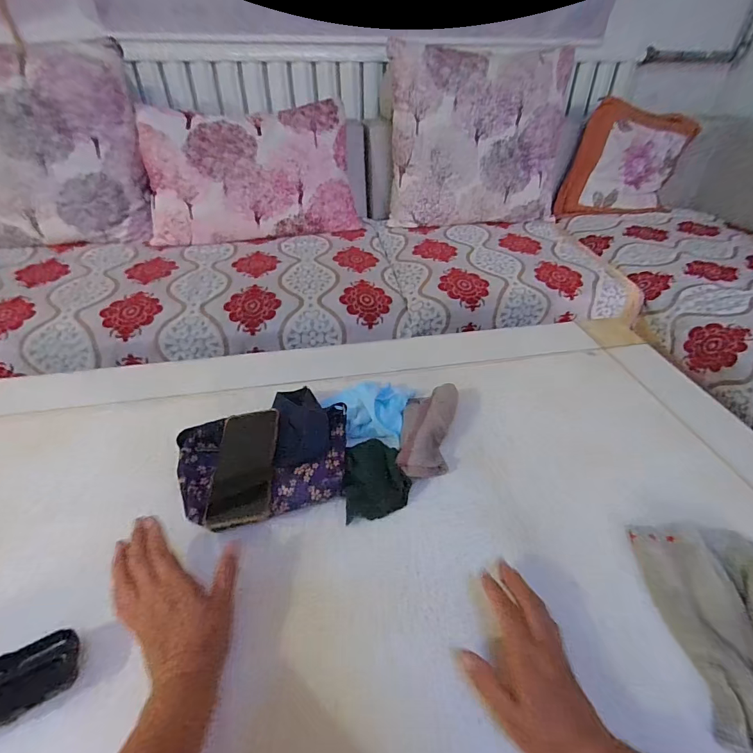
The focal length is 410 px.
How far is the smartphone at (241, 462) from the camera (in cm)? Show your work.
Edges: (248, 413), (236, 526)
Real size parallel to the image plane ≈ 14.9 cm
Size in the image = √((248 − 236)² + (526 − 413)²) = 114 px
Distance = focal length × real size / size in the image = 410 × 14.9 / 114 = 53.6 cm
